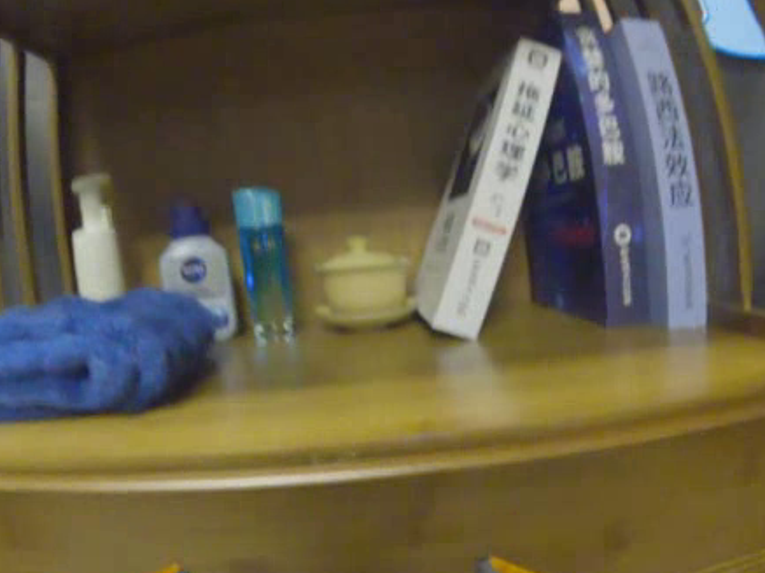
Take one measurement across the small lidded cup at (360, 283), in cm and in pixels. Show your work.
Physical size ≈ 6.9 cm
Edges: (321, 283), (408, 283)
Apparent size = 408 − 321 = 87 px
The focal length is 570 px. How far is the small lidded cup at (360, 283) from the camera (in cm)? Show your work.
Depth = focal length × physical size ÷ apparent size = 570 × 6.9 ÷ 87 = 45.2 cm
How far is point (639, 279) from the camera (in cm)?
35.7
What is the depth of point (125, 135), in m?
0.523
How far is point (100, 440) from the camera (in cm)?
24.0
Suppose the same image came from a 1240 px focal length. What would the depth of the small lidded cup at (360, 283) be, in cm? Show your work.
Depth = focal length × physical size ÷ apparent size = 1240 × 6.9 ÷ 87 = 98.3 cm
